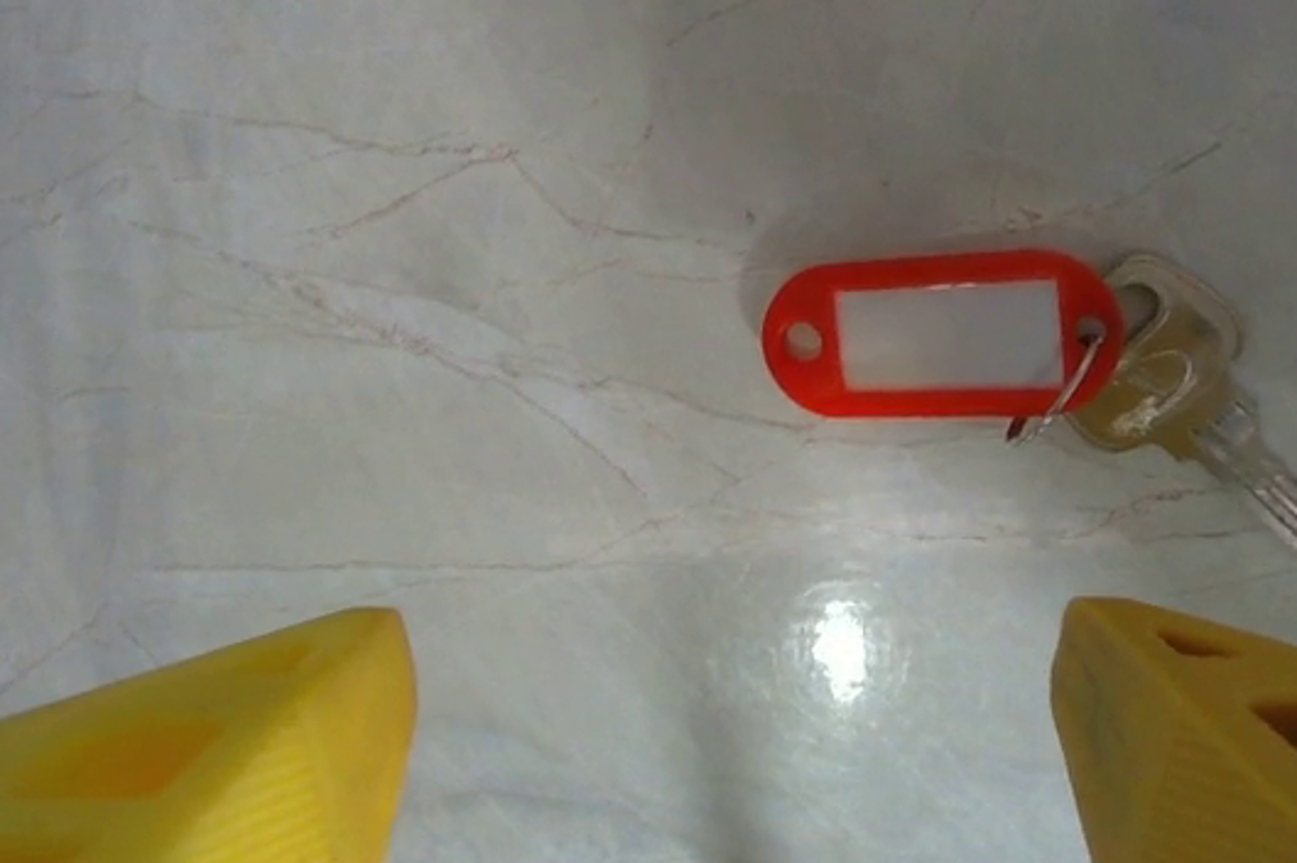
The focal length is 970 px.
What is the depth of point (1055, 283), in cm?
12.5
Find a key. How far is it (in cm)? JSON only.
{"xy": [1175, 395], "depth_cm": 12.5}
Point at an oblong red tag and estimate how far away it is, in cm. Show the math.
Position in the image: (935, 334)
Edge pixels: (763, 333), (1121, 333)
Span in the image = 1121 − 763 = 358 px
Real span ≈ 4.8 cm
Depth = focal length × real span ÷ span in the image = 970 × 4.8 ÷ 358 = 13.0 cm
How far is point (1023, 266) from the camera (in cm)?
12.6
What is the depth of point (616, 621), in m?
0.16
